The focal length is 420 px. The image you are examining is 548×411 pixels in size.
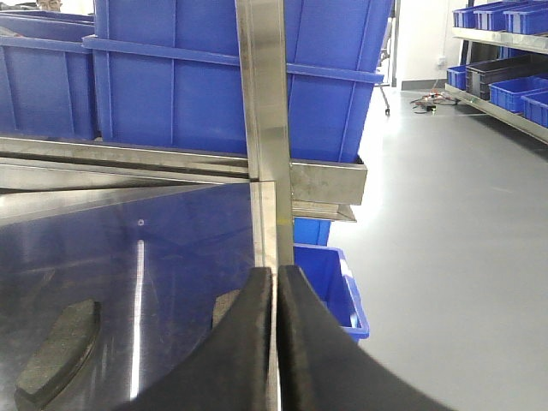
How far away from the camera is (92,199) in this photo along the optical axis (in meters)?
0.605

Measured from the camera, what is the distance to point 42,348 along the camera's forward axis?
32.2 cm

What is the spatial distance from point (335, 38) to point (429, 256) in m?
1.475

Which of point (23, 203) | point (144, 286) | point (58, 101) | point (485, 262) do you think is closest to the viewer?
point (144, 286)

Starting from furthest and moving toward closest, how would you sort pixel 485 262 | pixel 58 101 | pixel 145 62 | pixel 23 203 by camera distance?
pixel 485 262 > pixel 58 101 > pixel 145 62 > pixel 23 203

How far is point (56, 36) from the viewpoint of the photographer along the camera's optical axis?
0.913m

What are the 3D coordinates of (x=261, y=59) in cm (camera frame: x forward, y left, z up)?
(56.9, 1.6, 17.8)

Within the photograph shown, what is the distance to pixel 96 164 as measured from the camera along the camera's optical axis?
2.236 ft

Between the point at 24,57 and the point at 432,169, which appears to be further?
the point at 432,169

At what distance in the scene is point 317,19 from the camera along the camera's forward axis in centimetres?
63.9

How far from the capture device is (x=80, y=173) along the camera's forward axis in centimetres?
64.2

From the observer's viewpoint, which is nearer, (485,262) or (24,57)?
(24,57)

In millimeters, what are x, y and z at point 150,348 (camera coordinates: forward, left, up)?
(336, 97, -123)

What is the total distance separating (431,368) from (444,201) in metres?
1.243

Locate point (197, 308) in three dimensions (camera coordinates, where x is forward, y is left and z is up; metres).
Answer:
(0.377, 0.067, -0.104)

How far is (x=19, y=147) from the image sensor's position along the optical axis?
0.665 m

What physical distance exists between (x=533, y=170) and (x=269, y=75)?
270.1 centimetres

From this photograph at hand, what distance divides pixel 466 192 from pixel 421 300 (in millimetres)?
1097

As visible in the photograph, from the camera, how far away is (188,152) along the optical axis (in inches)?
26.48

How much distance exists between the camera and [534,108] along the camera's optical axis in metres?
2.933

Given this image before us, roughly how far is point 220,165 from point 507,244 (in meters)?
1.740

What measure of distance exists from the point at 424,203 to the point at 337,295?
1.349 metres
